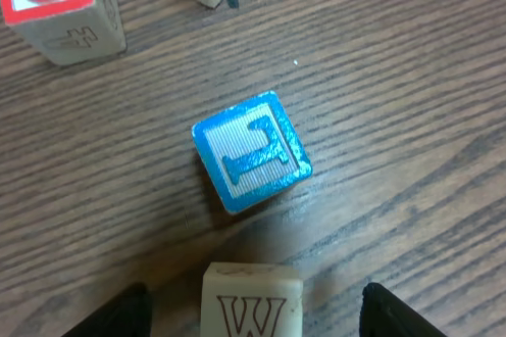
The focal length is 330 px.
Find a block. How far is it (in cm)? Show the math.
Position in the image: (251, 313)
Opposite edges: (201, 314), (302, 317)
Apparent size = √((302 - 201)² + (317 - 314)²) = 101 px
Real size ≈ 2.9 cm
Depth = focal length · real size / apparent size = 330 · 2.9 / 101 = 9.5 cm
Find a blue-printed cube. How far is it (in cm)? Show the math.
Position in the image: (248, 144)
Opposite edges: (230, 108), (273, 195)
Apparent size = √((273 - 230)² + (195 - 108)²) = 97 px
Real size ≈ 3.0 cm
Depth = focal length · real size / apparent size = 330 · 3.0 / 97 = 10.2 cm
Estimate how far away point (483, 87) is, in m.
0.136
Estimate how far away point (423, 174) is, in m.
0.132
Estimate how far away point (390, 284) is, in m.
0.127
